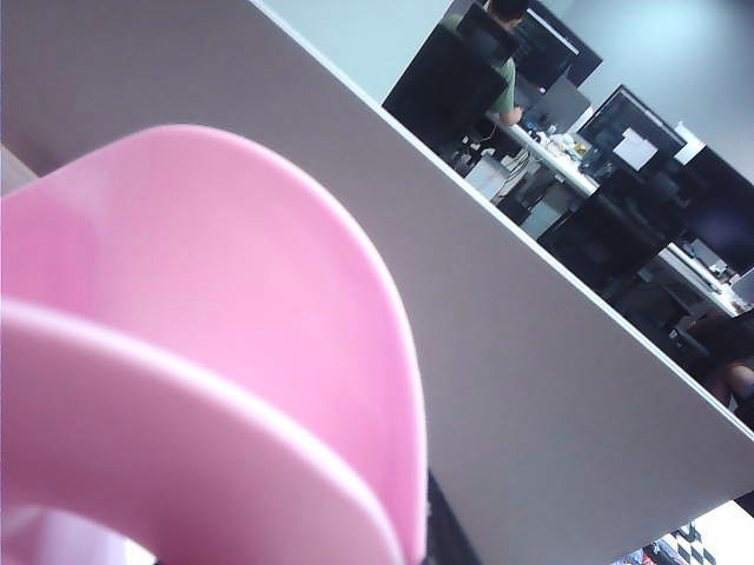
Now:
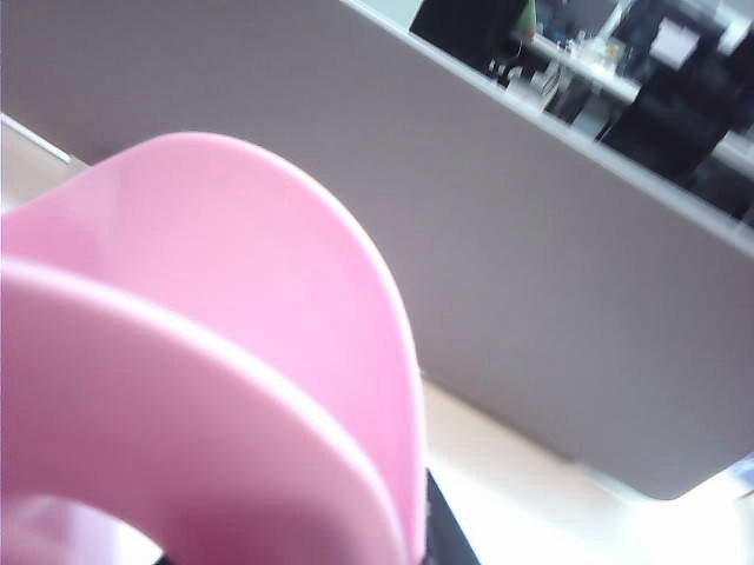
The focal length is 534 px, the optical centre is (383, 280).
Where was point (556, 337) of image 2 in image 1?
[458, 403]
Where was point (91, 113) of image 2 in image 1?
[32, 105]
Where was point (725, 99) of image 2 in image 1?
[673, 210]
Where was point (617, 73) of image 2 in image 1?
[580, 170]
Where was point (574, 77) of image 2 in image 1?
[540, 166]
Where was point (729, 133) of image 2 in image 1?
[674, 242]
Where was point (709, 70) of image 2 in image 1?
[662, 181]
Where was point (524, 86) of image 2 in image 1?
[495, 165]
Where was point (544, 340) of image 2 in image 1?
[446, 405]
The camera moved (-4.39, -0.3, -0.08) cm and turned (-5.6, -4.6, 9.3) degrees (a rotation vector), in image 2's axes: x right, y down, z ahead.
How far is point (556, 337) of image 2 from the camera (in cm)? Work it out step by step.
Match in image 1: (458, 403)
Lens distortion: small
With the camera's turn undone = (458, 403) rotated by (5.6, 4.6, -9.3) degrees = (515, 334)
Shift in x = 515 - 556 = -41 px
Pixels from centre = 515 - 383 = 132 px
Depth = (focal length * move right - pixels from centre * move ahead) / shift = (534 * (-4.39) - 132 * (-0.08)) / (-41) = (-2344.26 - (-10.56)) / (-41) = -2333.7 / (-41) = 56.9 cm
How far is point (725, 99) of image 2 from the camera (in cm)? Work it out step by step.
Match in image 1: (673, 210)
Lens distortion: small
With the camera's turn undone = (673, 210) rotated by (5.6, 4.6, -9.3) degrees = (718, 98)
Shift in x = 718 - 725 = -7 px, too small to triangulate
Depth: about 278.7 cm
